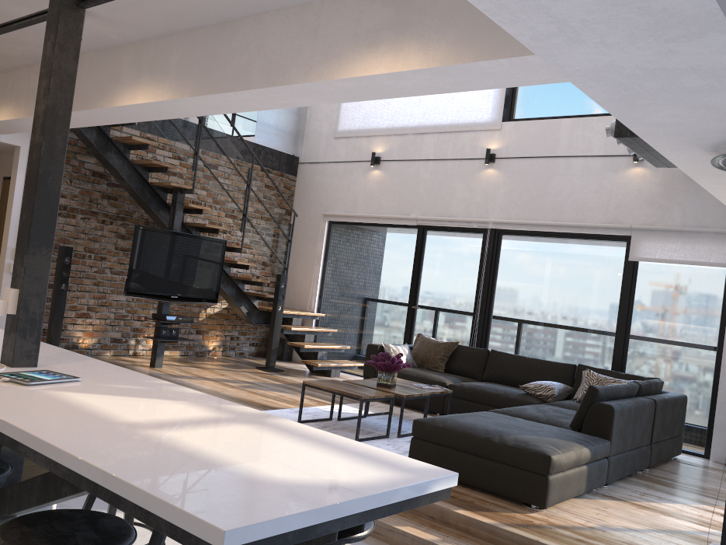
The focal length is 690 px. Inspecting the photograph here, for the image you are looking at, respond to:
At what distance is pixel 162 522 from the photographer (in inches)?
54.2

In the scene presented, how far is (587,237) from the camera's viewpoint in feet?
24.1

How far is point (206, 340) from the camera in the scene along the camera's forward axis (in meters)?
9.12

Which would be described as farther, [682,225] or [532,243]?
[532,243]

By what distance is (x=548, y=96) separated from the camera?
781 centimetres

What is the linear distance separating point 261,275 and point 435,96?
344cm

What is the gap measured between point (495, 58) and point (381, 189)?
6149 millimetres

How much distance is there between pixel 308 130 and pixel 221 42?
5922 millimetres

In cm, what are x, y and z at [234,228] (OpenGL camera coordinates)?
(-174, 59, -931)

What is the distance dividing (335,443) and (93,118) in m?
4.31

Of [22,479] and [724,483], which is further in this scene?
[724,483]

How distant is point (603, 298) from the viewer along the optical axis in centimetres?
720

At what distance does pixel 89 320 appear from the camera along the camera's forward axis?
7811 mm

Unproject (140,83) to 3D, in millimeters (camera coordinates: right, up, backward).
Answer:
(-1514, 1287, -4707)

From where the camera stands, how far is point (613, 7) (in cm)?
195

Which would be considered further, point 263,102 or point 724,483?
point 724,483

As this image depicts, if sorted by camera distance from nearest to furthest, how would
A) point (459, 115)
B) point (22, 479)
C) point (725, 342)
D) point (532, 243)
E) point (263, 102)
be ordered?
point (22, 479)
point (263, 102)
point (725, 342)
point (532, 243)
point (459, 115)

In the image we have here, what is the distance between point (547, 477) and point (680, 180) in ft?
13.2

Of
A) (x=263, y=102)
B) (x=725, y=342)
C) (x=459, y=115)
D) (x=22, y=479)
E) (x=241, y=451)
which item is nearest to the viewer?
(x=241, y=451)

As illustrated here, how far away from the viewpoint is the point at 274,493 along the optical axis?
1499 millimetres

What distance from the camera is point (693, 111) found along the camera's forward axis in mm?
2787

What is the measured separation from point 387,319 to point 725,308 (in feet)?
13.0

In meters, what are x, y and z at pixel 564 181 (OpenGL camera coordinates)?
(2.20, 0.99, -7.51)
